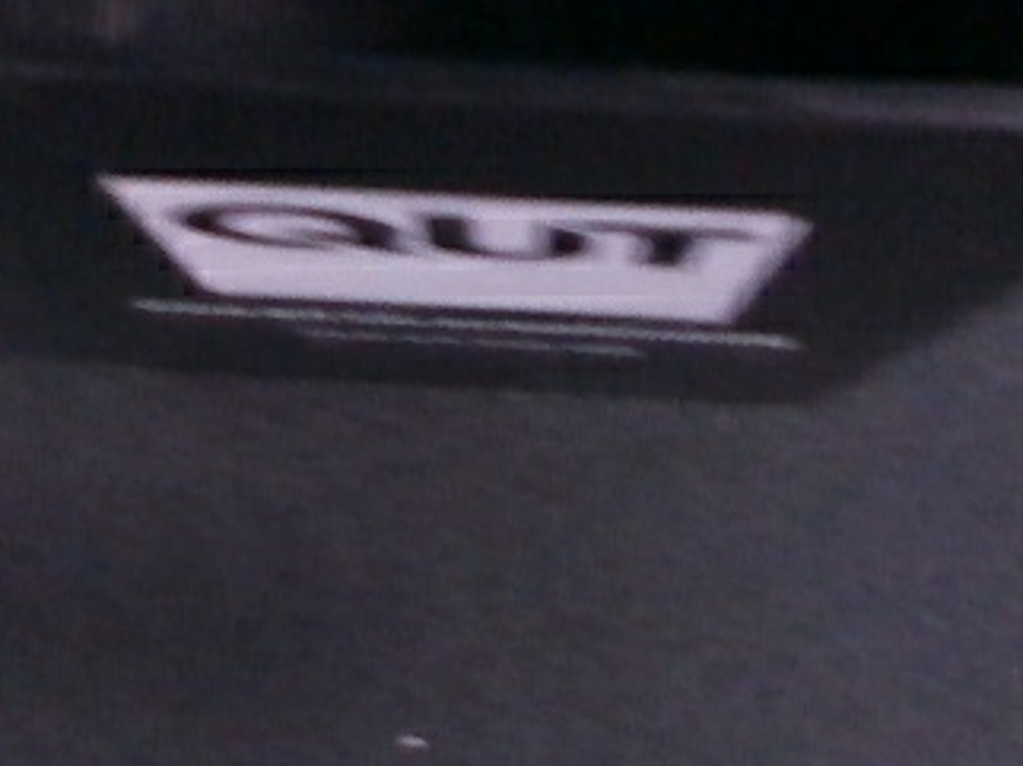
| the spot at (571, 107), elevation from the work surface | 12.8cm |
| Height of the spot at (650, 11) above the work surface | 0.0cm |
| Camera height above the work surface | 22.5cm |
